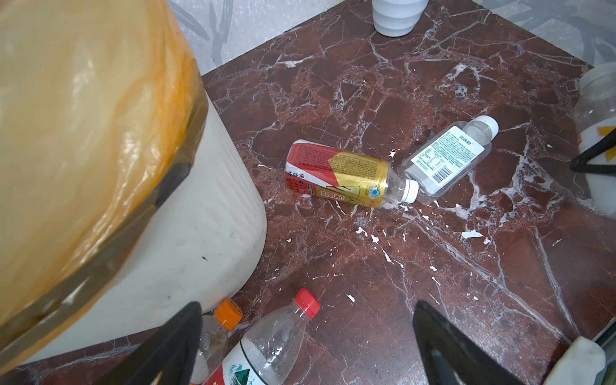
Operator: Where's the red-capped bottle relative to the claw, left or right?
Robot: Hmm, left.
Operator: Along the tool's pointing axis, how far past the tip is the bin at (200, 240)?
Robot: About 2.7 in, forward only.
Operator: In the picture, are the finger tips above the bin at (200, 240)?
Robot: No.
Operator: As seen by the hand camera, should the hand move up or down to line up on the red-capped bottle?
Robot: Down from the camera's view.
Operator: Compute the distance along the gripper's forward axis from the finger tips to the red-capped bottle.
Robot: 3.4 in or so.
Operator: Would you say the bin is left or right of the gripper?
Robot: It's left for the bin.
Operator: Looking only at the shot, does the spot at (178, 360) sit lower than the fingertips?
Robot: Yes.
